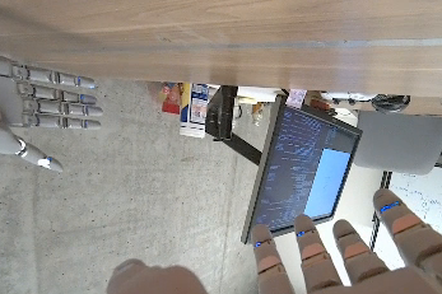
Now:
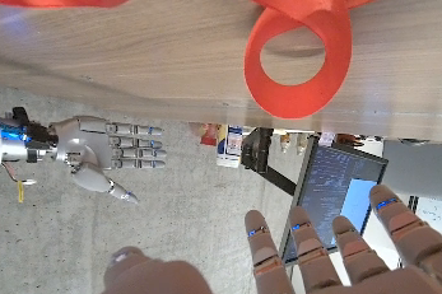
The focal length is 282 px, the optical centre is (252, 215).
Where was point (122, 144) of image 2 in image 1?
[39, 95]
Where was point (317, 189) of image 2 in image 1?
[286, 157]
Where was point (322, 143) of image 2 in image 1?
[291, 103]
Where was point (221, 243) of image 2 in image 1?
[189, 221]
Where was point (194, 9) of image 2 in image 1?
out of view
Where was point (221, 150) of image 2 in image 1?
[184, 118]
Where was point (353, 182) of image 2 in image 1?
[326, 152]
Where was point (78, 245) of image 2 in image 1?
[15, 223]
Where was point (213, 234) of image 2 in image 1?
[180, 212]
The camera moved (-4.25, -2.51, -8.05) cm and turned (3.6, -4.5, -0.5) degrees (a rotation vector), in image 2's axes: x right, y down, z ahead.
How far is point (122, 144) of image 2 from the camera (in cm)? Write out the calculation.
Match in image 1: (39, 95)
Lens distortion: small, but non-square pixels can throw off triangulation
Depth ≈ 60.1 cm
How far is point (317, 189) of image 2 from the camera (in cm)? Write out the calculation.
Match in image 1: (286, 157)
Lens distortion: small, but non-square pixels can throw off triangulation
Depth ≈ 85.1 cm
